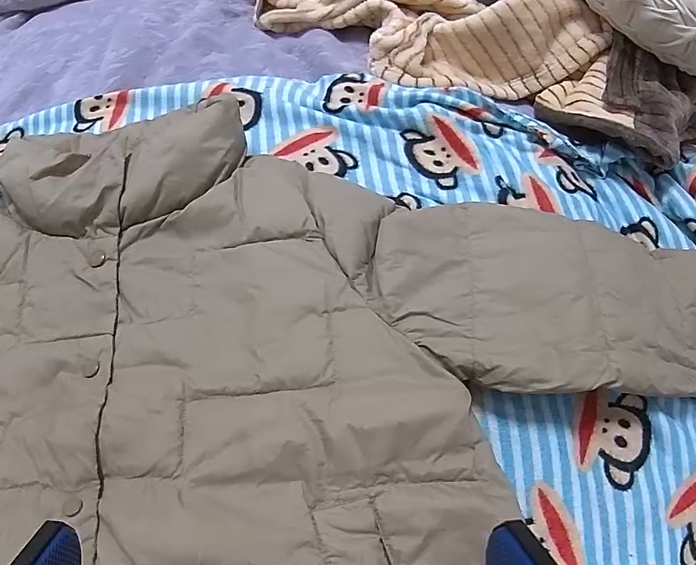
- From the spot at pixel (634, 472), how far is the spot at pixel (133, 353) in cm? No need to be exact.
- 38 cm
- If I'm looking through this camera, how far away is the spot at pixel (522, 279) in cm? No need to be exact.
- 35 cm
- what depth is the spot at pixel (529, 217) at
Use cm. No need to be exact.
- 39 cm
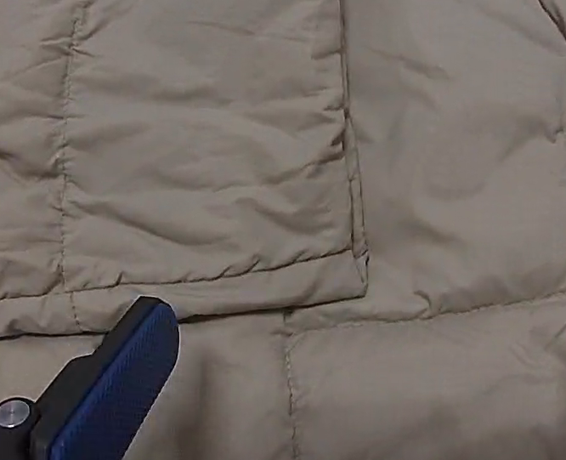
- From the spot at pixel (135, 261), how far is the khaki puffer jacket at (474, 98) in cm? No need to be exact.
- 12 cm
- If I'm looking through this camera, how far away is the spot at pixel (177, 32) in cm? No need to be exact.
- 16 cm
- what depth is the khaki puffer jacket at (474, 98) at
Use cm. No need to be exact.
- 16 cm
